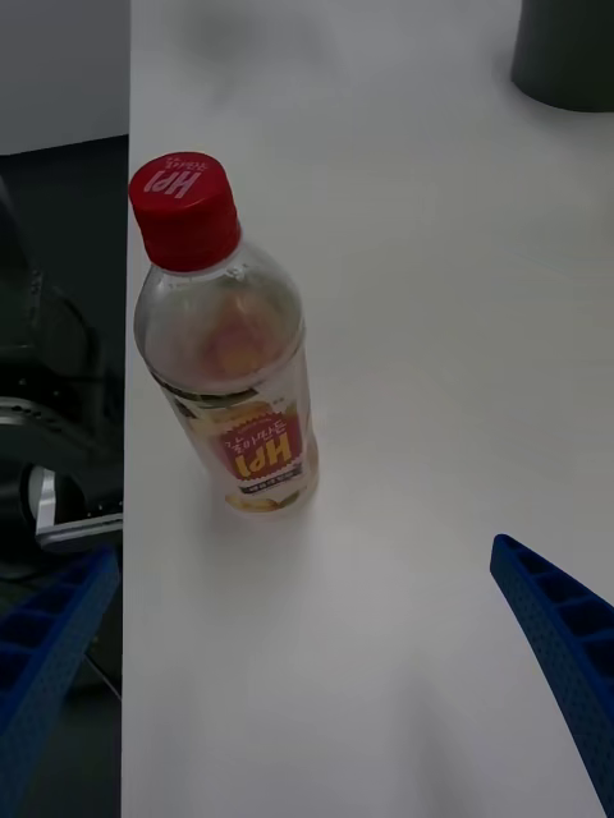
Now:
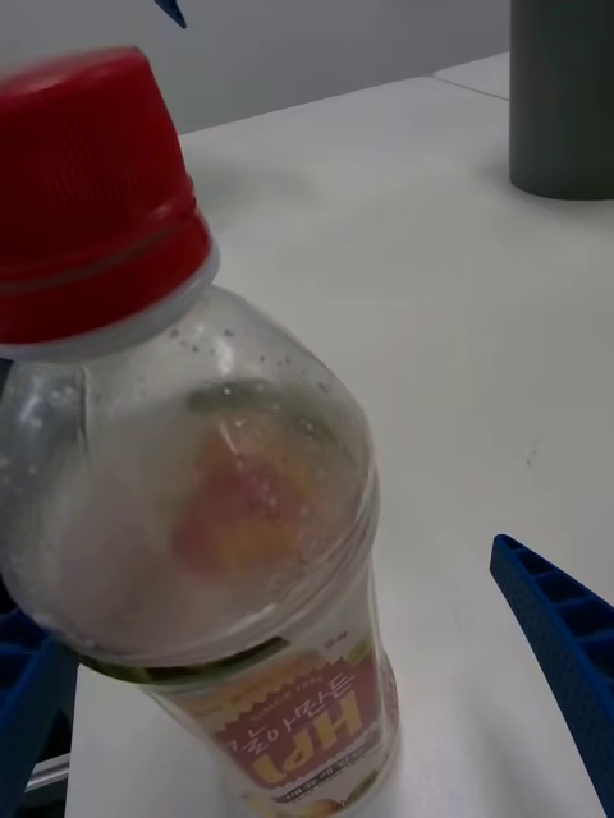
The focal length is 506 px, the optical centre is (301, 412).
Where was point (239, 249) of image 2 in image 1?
[252, 114]
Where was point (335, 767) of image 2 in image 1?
[276, 480]
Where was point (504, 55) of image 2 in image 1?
out of view
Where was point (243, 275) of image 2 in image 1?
[253, 143]
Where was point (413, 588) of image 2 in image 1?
[342, 409]
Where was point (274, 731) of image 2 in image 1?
[247, 442]
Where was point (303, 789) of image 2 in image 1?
[258, 487]
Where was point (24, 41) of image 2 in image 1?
out of view
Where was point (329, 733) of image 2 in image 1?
[273, 454]
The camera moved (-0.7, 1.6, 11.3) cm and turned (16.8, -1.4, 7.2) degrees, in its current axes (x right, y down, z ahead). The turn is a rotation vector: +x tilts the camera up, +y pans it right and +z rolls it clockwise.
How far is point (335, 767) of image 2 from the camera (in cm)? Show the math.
In image 1: (276, 480)
Lens distortion: too large to triangulate
Depth by eye ≈ 13.1 cm
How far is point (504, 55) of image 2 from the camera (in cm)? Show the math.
In image 1: out of view, so can't triangulate
Depth by eye ≈ 96.6 cm
